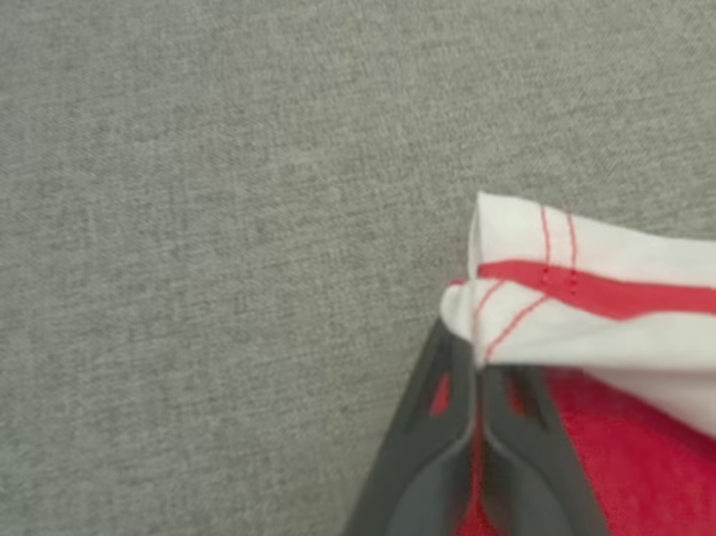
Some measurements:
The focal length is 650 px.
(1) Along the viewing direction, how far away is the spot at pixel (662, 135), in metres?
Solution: I'd estimate 0.133 m.
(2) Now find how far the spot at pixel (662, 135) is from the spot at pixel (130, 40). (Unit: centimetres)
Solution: That's roughly 12.7 cm.
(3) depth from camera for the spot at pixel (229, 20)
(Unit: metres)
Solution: 0.167 m.
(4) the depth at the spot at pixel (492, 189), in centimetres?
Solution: Close to 13.1 cm.
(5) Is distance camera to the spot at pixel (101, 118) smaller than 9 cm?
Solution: no
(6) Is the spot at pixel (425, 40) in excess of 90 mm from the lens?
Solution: yes
